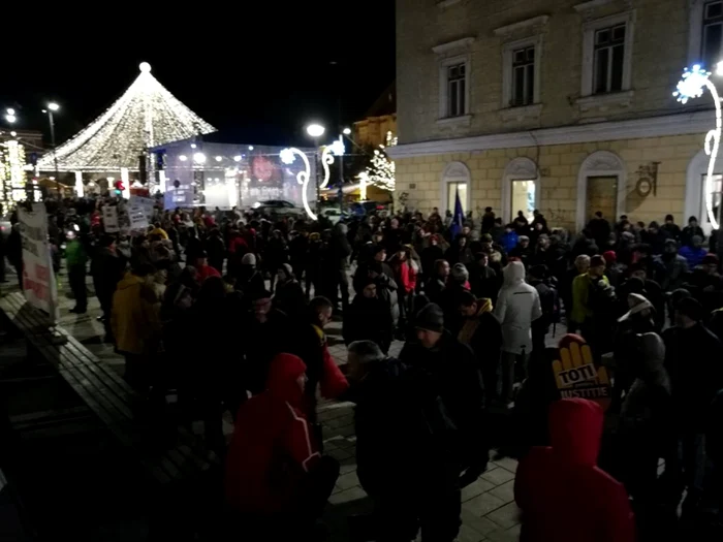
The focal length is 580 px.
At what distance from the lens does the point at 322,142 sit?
160 ft

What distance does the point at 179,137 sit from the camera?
22.3 meters

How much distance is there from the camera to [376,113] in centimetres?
6291

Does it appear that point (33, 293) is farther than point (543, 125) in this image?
No

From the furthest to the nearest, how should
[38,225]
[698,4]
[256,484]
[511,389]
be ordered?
[698,4] > [38,225] > [511,389] > [256,484]

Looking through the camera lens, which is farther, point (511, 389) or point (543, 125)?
point (543, 125)

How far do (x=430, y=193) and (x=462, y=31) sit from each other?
6.01m

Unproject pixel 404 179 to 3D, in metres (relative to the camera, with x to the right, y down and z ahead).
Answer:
(1.79, -3.83, 24.08)

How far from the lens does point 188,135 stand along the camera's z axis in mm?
22047

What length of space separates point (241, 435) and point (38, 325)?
7.54 metres

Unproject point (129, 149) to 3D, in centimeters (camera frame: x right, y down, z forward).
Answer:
(-904, -475, 2252)

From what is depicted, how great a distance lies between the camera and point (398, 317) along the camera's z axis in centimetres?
945

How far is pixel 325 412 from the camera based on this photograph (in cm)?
673

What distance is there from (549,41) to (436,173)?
6.28 metres

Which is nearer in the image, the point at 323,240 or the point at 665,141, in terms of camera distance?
the point at 323,240

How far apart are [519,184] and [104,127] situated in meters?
14.7

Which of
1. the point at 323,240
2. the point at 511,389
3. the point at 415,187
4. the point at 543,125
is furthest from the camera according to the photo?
the point at 415,187

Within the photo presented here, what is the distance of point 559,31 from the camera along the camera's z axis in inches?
703

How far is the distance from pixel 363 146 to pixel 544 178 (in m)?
40.7

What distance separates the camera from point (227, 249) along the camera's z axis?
14.0m

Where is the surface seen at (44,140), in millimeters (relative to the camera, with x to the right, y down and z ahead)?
(-37538, -15431, 68500)

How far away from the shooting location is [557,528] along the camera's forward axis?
2.47 meters

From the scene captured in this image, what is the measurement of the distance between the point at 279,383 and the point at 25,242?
8.74m
